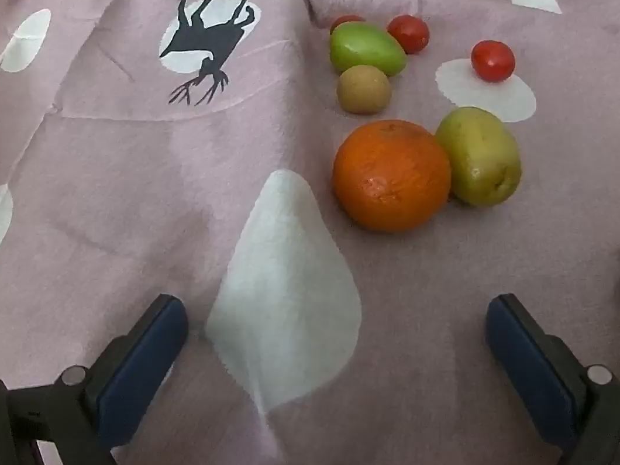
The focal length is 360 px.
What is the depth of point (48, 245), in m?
0.12
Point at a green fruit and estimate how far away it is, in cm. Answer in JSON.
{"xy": [366, 48], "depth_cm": 18.2}
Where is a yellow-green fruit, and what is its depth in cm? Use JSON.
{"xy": [479, 156], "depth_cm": 12.4}
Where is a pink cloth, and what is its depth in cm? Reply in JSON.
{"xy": [104, 196], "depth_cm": 13.8}
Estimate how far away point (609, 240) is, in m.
0.13
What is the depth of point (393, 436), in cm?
8.2
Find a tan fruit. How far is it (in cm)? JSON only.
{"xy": [364, 88], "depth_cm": 16.3}
